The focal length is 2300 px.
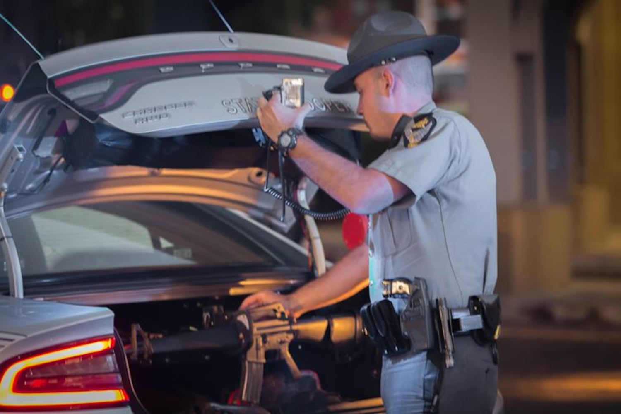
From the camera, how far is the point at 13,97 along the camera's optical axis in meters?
6.97

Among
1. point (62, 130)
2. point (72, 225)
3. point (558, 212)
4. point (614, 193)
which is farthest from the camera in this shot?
point (614, 193)

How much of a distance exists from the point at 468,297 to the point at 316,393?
143 cm

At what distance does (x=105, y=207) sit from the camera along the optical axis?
936 centimetres

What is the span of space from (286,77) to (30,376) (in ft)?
5.99

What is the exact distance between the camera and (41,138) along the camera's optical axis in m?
7.27

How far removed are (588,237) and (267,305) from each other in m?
26.9

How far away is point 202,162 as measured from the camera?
8.29m

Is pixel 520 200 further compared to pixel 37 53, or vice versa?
pixel 520 200

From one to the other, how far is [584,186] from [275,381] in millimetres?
29802

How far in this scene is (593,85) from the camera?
4375cm

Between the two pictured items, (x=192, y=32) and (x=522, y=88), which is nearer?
(x=192, y=32)

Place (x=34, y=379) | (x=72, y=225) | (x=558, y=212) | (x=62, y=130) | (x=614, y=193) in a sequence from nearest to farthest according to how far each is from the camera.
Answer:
(x=34, y=379), (x=62, y=130), (x=72, y=225), (x=558, y=212), (x=614, y=193)

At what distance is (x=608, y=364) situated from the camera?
16500 millimetres

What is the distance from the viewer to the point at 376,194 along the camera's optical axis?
21.5ft

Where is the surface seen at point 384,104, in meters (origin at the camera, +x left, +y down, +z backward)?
(-0.22, -0.31, -6.89)

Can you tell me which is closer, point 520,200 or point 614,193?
point 520,200

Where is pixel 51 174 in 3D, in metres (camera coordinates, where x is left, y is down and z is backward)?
(0.88, -0.11, -7.86)

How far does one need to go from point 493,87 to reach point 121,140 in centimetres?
1691

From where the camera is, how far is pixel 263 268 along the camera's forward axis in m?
9.08

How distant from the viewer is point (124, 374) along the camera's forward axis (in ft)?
21.0

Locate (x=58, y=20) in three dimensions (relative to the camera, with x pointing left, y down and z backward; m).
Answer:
(2.62, -1.94, -23.86)

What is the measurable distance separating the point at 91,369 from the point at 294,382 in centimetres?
221
